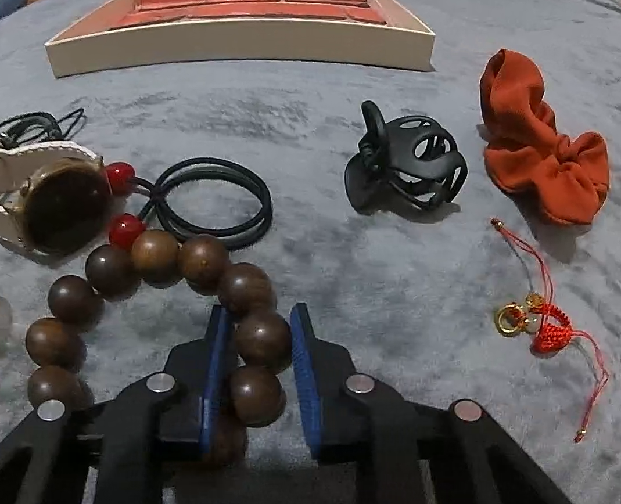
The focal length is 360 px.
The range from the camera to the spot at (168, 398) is 70 millimeters.
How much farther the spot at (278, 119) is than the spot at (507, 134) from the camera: 29 millimeters.
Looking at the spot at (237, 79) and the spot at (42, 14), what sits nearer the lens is the spot at (237, 79).
